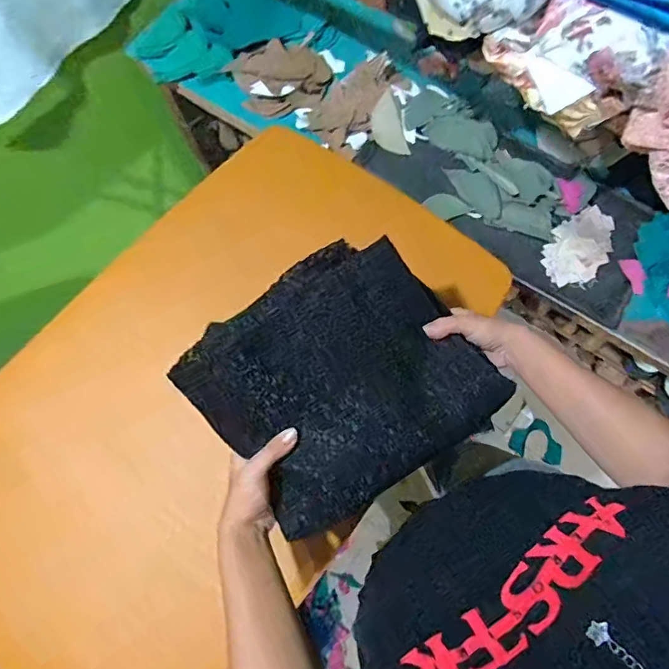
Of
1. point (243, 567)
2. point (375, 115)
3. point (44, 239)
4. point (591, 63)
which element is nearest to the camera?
point (243, 567)

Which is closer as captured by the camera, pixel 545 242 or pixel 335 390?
pixel 335 390

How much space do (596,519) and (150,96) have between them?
1316mm

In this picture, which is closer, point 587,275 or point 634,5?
point 634,5

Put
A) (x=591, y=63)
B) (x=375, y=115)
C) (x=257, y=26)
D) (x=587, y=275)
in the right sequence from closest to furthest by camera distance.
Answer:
1. (x=591, y=63)
2. (x=587, y=275)
3. (x=375, y=115)
4. (x=257, y=26)

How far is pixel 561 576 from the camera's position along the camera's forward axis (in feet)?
0.679

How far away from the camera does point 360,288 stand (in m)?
0.483

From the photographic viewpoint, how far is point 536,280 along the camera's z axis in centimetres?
76.1

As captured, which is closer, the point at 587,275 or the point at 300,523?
the point at 300,523

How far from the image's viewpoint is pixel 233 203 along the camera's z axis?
2.441 feet

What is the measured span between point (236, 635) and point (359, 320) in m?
0.287

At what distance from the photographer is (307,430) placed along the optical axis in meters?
0.469

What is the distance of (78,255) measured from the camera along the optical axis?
132.1cm

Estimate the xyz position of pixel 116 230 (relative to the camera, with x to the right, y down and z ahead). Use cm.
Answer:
(-55.2, -26.9, 135.1)

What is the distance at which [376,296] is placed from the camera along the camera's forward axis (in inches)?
18.95

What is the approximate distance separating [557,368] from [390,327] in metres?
0.171

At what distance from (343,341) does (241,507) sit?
17.9cm

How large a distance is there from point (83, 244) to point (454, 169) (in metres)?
0.963

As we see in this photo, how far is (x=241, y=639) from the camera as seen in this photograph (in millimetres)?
393

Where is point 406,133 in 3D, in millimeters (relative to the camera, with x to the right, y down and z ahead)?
(134, -362, 858)

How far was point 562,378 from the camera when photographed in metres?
0.443

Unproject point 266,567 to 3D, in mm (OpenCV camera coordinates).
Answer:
(-56, 206, 434)

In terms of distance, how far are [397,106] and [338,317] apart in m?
0.558
